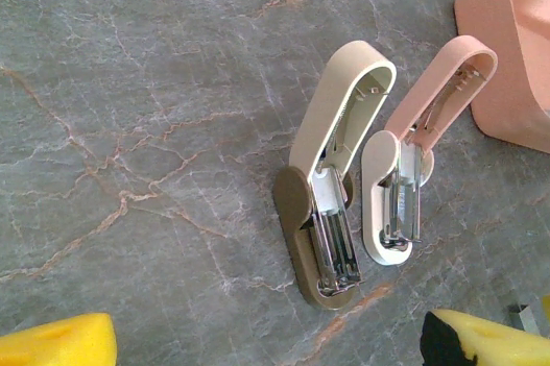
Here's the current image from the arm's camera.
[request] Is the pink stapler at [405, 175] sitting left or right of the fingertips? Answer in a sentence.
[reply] Relative to the end effector, the pink stapler at [405, 175] falls on the right.
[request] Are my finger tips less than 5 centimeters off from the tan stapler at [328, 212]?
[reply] no
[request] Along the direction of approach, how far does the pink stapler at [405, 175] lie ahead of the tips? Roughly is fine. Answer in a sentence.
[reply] The remaining forward travel before the fingers are even with the pink stapler at [405, 175] is 12 centimeters.
